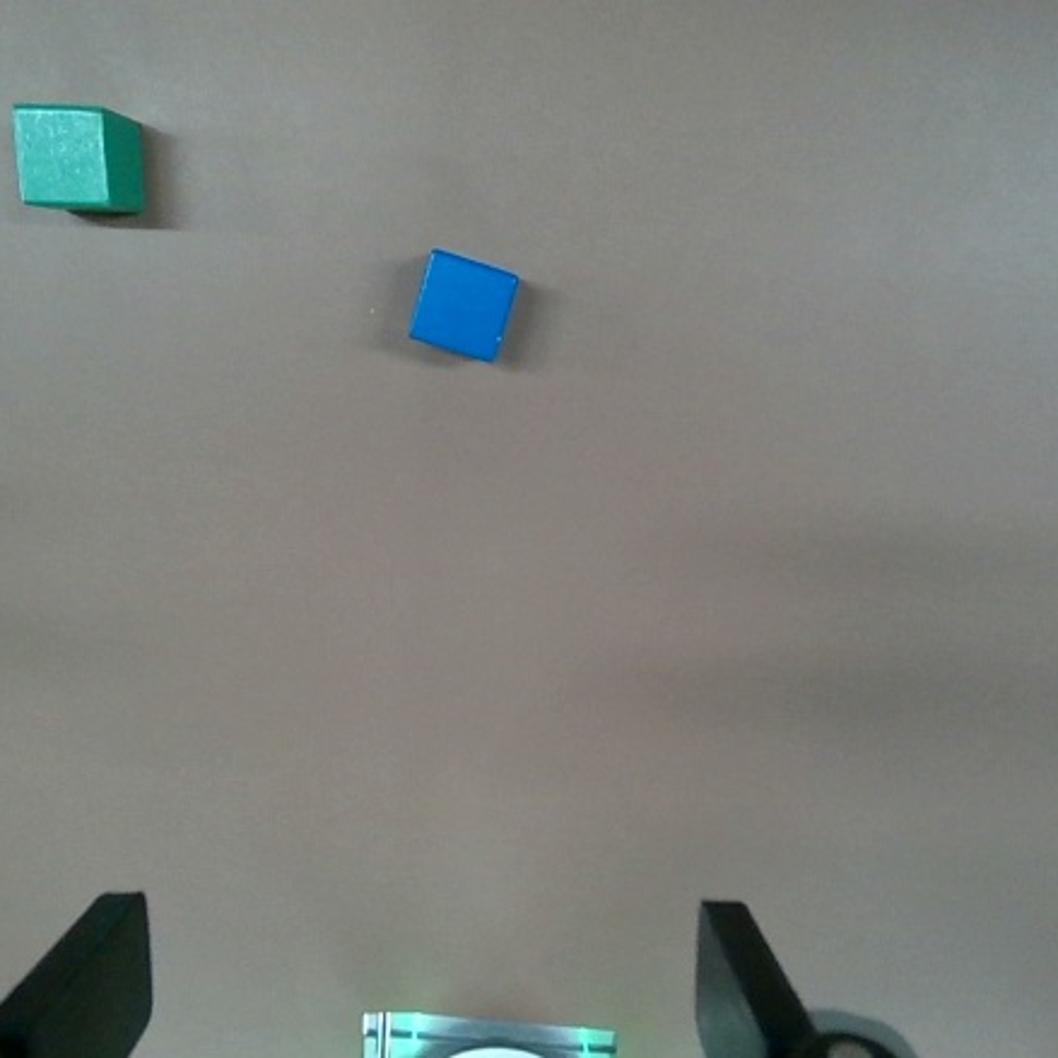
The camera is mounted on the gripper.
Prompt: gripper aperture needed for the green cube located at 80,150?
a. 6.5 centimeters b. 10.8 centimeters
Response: a.

